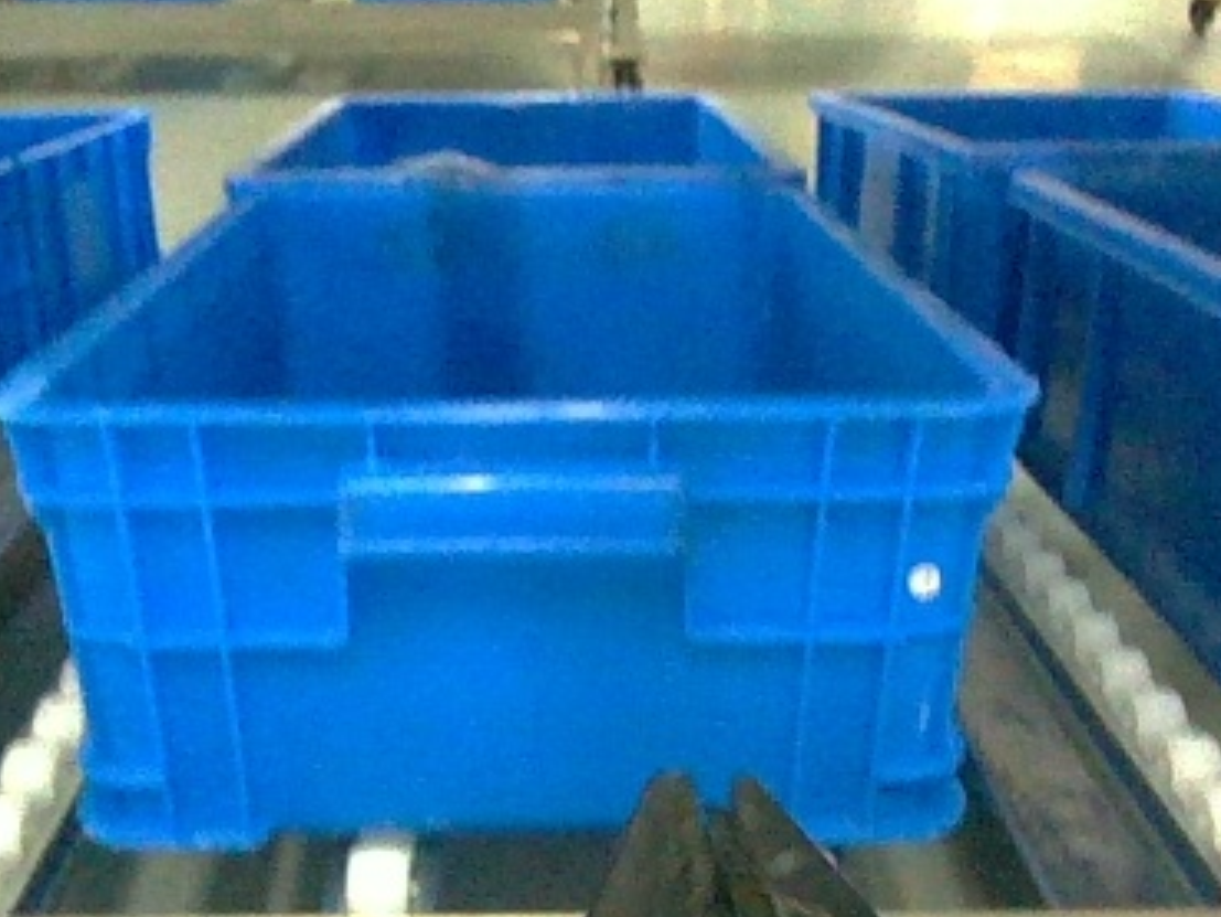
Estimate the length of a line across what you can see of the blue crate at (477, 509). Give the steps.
True size ≈ 28.8 cm
Edges: (39, 514), (995, 504)
Apparent size = √((995 − 39)² + (514 − 504)²) = 956 px
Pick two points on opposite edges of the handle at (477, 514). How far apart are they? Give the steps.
True size ≈ 9.6 cm
Edges: (342, 514), (679, 514)
Apparent size = 679 − 342 = 337 px
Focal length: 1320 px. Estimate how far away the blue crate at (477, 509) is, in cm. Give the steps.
Distance from the camera = focal length × true size / apparent size = 1320 × 28.8 / 956 = 39.8 cm
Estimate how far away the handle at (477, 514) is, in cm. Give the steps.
Distance from the camera = focal length × true size / apparent size = 1320 × 9.6 / 337 = 37.6 cm
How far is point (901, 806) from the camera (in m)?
0.445
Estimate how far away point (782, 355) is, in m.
0.730
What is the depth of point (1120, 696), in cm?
52.2
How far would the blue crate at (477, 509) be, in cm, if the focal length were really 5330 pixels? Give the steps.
Distance from the camera = focal length × true size / apparent size = 5330 × 28.8 / 956 = 160.6 cm
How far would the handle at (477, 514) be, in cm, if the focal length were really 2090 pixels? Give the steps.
Distance from the camera = focal length × true size / apparent size = 2090 × 9.6 / 337 = 59.5 cm
